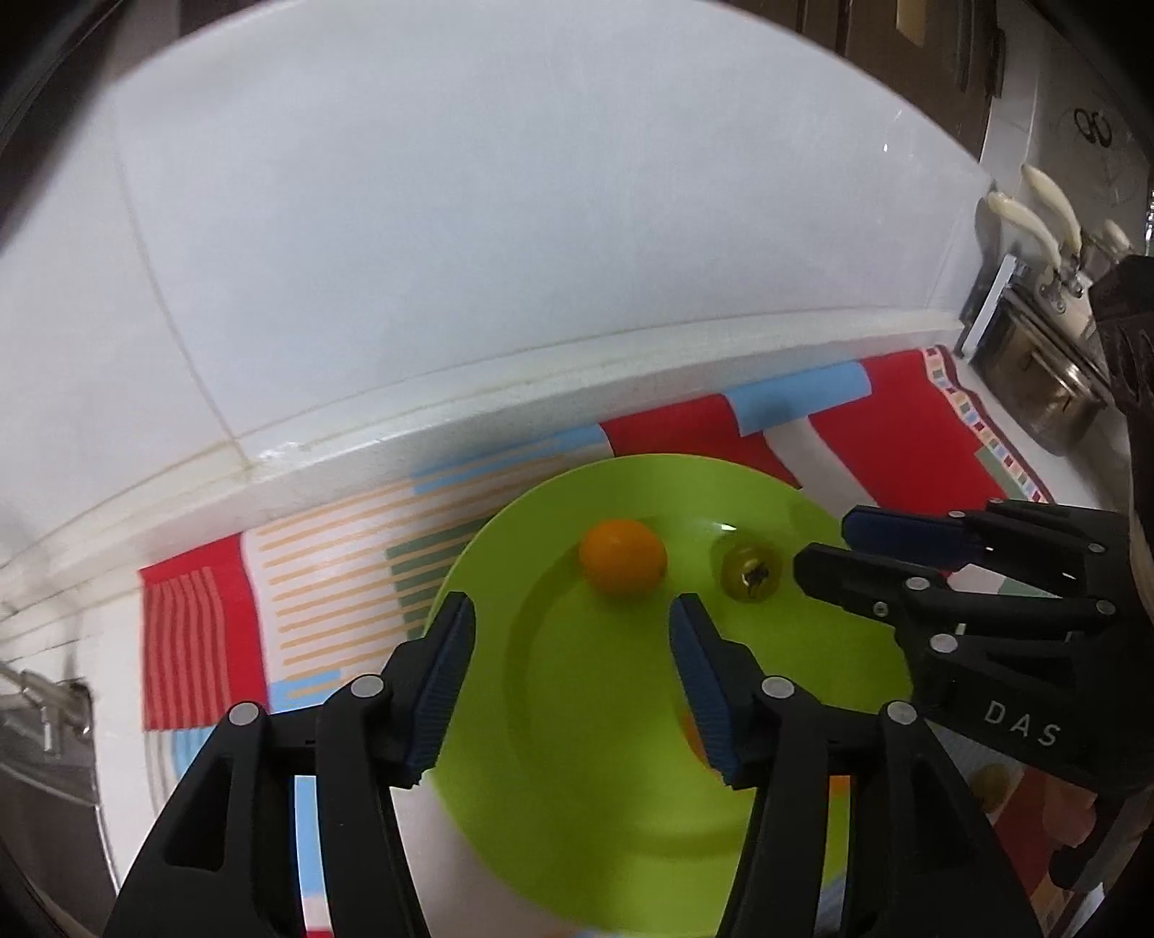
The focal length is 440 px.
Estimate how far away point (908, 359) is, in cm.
32.3
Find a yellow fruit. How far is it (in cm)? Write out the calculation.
Position in the image: (622, 555)
Edge pixels: (578, 557), (666, 557)
Size in the image = 666 - 578 = 88 px
True size ≈ 3.7 cm
Depth = focal length * true size / size in the image = 440 * 3.7 / 88 = 18.5 cm
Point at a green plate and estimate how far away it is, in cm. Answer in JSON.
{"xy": [570, 776], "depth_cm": 14.0}
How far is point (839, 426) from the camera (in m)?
0.273
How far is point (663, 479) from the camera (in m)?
0.217
